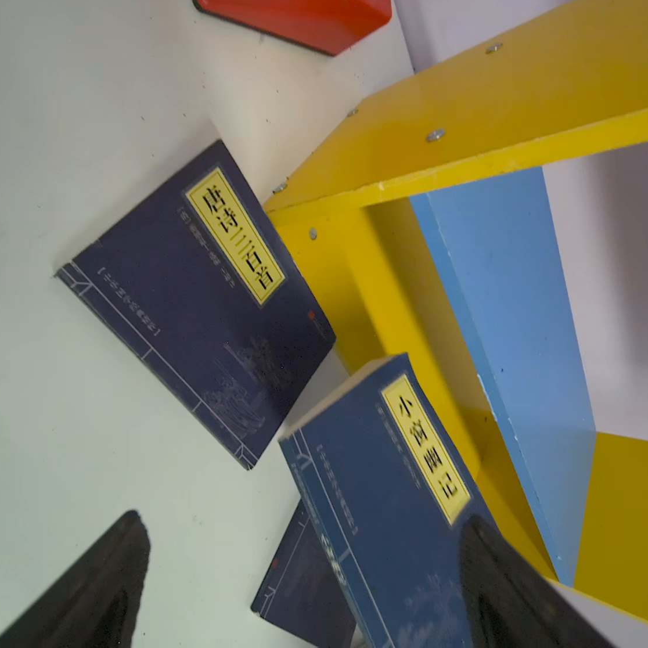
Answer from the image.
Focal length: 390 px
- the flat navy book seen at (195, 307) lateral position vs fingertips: left 2.9 inches
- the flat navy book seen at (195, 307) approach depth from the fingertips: 7.1 inches
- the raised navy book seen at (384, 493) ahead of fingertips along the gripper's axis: 3.4 inches
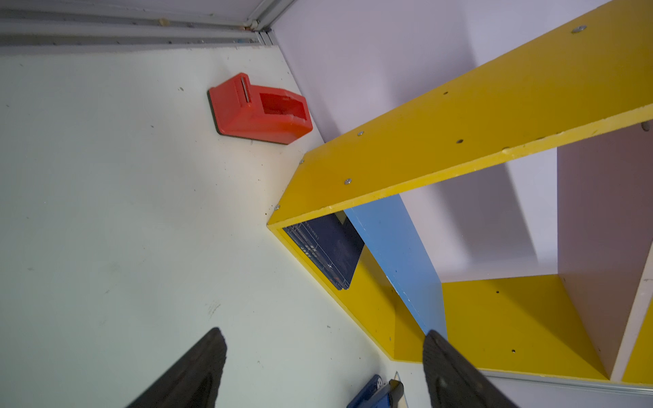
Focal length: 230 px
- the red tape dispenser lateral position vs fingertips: left 3.5 inches
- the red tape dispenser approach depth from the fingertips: 11.2 inches
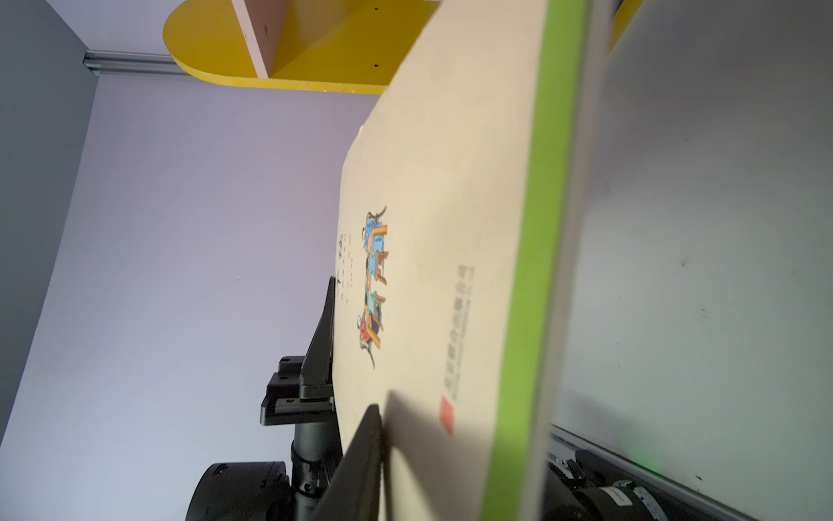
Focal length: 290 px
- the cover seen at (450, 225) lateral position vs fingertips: right 0.3 inches
